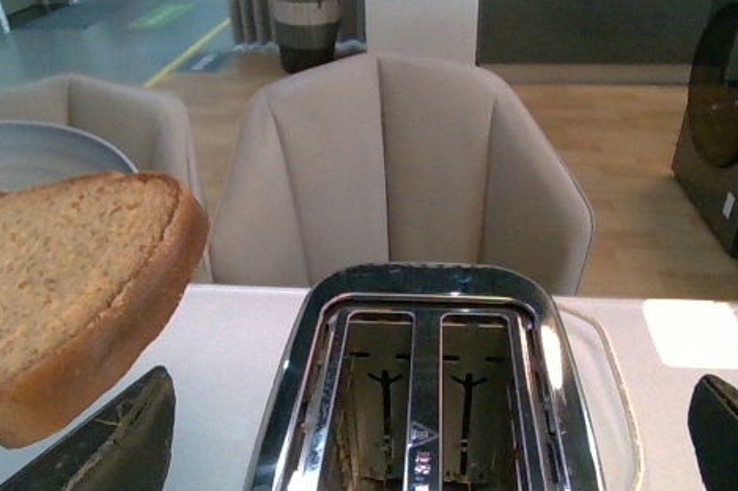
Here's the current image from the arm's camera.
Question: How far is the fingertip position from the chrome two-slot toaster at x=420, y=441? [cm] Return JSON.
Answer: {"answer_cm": 19.1}

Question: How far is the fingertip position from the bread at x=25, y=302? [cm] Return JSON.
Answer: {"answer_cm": 14.7}

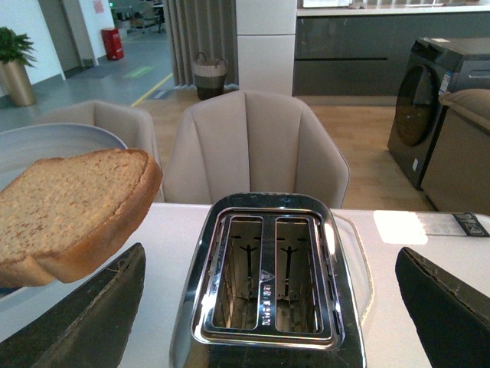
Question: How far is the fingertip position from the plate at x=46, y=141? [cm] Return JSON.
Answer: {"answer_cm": 29.1}

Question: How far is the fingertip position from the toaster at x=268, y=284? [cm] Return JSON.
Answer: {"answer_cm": 18.8}

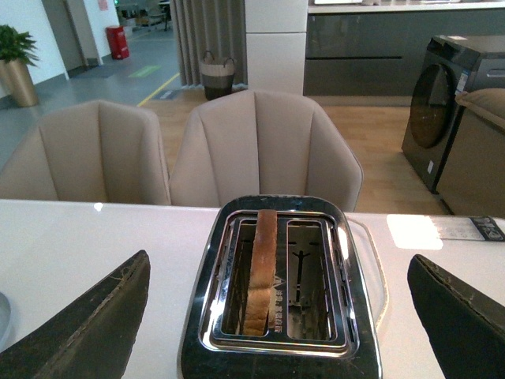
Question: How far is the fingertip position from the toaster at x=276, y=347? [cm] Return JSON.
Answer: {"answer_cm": 15.7}

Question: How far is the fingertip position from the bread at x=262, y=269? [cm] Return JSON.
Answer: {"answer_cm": 15.9}

